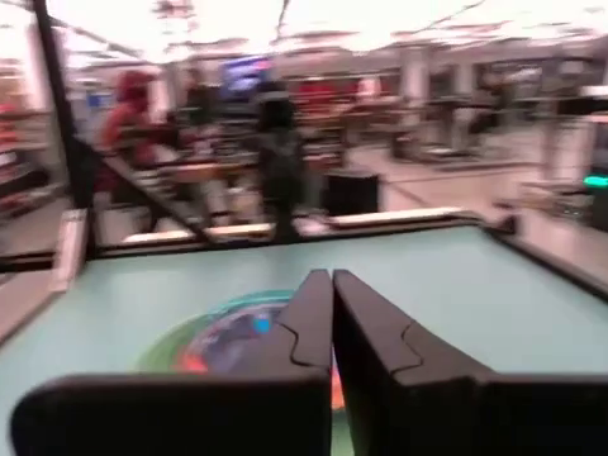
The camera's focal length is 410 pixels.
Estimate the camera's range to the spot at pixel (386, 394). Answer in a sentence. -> From where the picture was taken, the spot at pixel (386, 394) is about 0.06 m away.
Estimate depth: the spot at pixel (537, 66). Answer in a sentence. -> In camera coordinates, the spot at pixel (537, 66) has a depth of 4.55 m.
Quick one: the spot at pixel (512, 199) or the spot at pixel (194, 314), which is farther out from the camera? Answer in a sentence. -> As for the spot at pixel (194, 314) and the spot at pixel (512, 199), the farther away is the spot at pixel (512, 199).
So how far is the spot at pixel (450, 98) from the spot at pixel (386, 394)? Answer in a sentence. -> distance from the spot at pixel (450, 98) to the spot at pixel (386, 394) is roughly 5.09 m
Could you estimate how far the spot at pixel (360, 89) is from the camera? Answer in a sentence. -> The distance between the camera and the spot at pixel (360, 89) comes out to 4.52 m.
